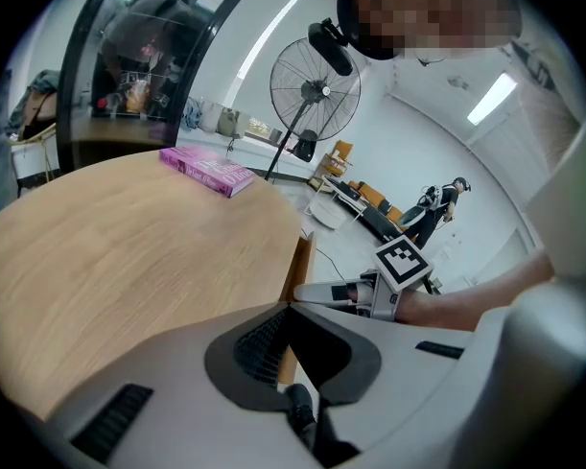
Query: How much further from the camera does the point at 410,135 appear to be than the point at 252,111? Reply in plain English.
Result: The gap is 0.89 meters.
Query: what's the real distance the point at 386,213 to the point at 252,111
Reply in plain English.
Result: About 2.90 meters, straight-line.
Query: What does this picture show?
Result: A tilted, wide-angle view of a room with a purple book on a round-edged wooden table, a large standing fan behind it, and a person standing in the background.
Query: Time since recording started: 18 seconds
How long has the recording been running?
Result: 18 seconds
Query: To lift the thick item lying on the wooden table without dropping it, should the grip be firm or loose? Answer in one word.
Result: Firm
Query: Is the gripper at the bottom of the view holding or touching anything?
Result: It does not appear to be holding anything.
